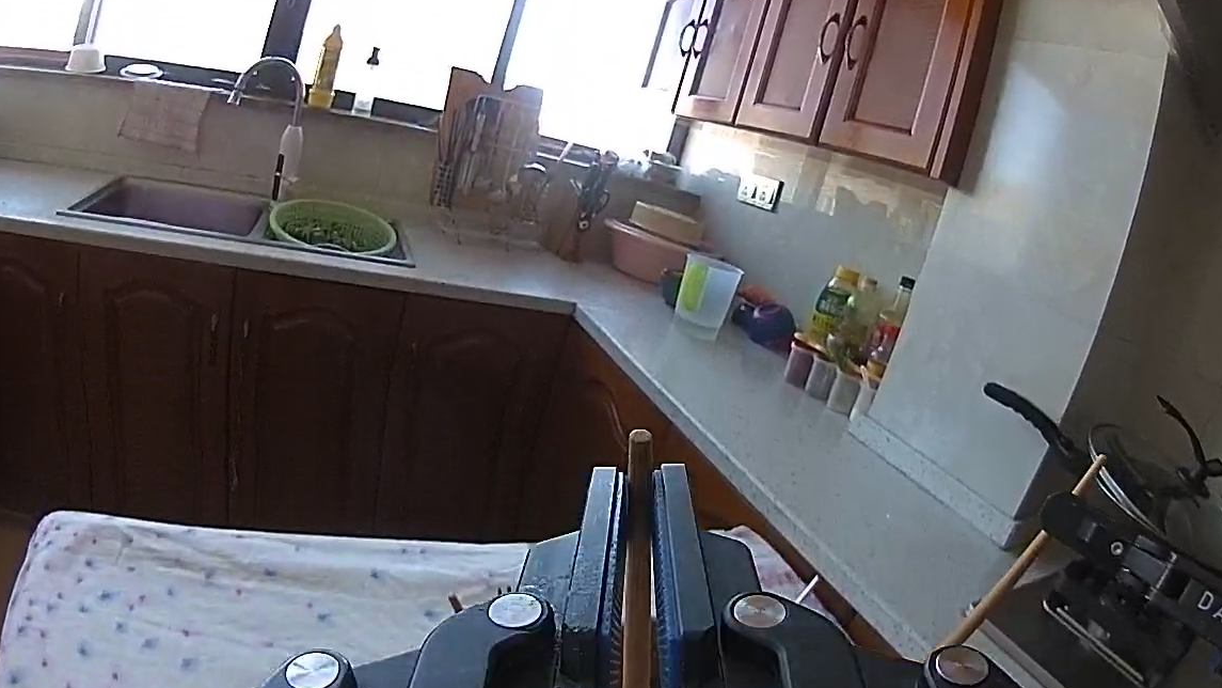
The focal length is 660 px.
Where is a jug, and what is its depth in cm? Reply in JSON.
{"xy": [707, 286], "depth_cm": 138.6}
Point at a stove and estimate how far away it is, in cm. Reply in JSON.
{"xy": [1108, 650], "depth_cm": 55.1}
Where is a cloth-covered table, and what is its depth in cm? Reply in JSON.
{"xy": [162, 634], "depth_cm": 37.0}
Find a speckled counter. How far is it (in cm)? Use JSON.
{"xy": [771, 431], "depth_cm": 101.8}
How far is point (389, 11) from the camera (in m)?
1.682
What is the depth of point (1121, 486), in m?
0.559
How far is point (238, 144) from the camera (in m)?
1.455
